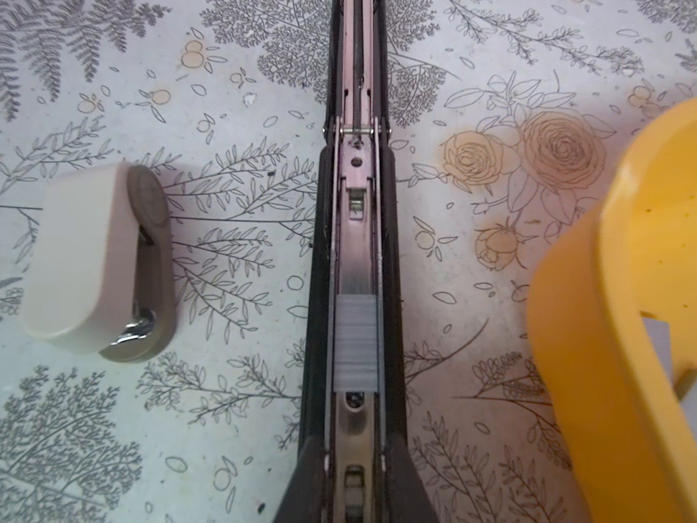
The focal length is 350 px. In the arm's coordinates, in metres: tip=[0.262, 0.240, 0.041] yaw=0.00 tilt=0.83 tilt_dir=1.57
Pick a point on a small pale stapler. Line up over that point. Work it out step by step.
Small pale stapler: at (98, 260)
Going straight down, the gripper lands at: (352, 456)
Offset right in the picture ≈ -0.074 m
Offset up in the picture ≈ 0.050 m
Picture right, in the arm's axes = (cos(yaw), sin(yaw)) = (cos(0.00), sin(0.00)) = (1.000, 0.000)
Picture up, in the arm's axes = (-sin(yaw), cos(yaw)) = (0.000, 1.000)
Move = offset right × picture right + offset up × picture up = -0.074 × (1.000, 0.000) + 0.050 × (0.000, 1.000) = (-0.074, 0.050) m
Goal = tip + move = (0.262, 0.240) + (-0.074, 0.050) = (0.188, 0.290) m
Distance to move = √((-0.074)² + 0.050²) = 0.089 m
Already lined up (within 0.02 m)? 0.089 ≥ 0.02, so no
